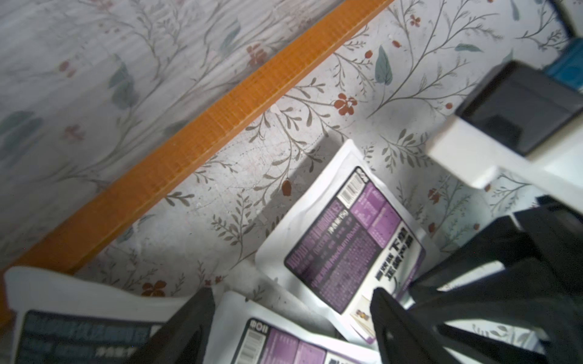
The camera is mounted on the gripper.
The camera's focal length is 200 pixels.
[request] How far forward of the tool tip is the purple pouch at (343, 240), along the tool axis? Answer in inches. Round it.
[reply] I'd say 2 in.
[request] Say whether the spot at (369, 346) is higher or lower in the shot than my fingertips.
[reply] The spot at (369, 346) is lower in the shot.
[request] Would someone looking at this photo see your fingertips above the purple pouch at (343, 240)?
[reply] No.
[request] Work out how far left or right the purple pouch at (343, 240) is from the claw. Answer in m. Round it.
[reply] Best guess: 0.04 m right.
